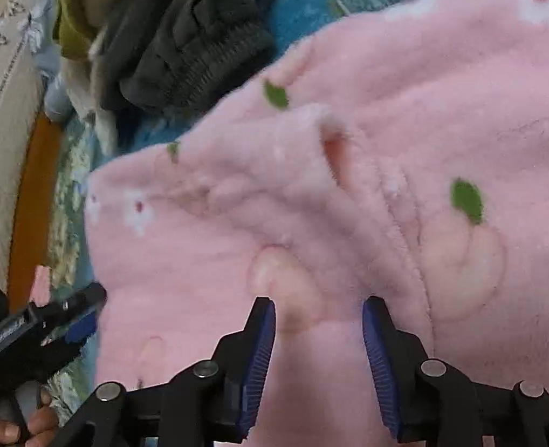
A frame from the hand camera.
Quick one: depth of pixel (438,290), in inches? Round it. 5 in
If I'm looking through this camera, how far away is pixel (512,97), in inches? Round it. 4 in
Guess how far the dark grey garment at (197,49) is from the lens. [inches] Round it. 9 in
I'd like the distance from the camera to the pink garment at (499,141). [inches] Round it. 4 in
